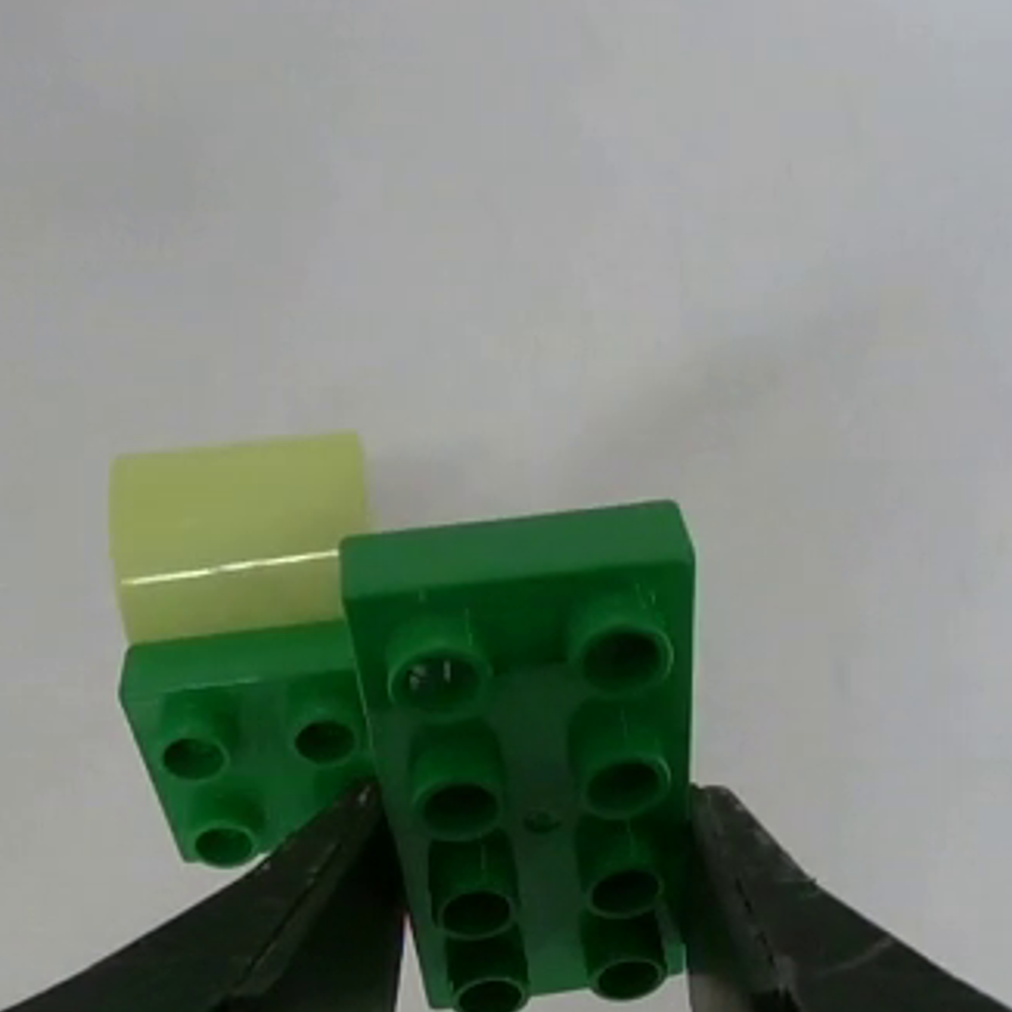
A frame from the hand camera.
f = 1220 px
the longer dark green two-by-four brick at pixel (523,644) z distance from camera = 11.3 centimeters
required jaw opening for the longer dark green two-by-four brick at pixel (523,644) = 3.1 centimeters
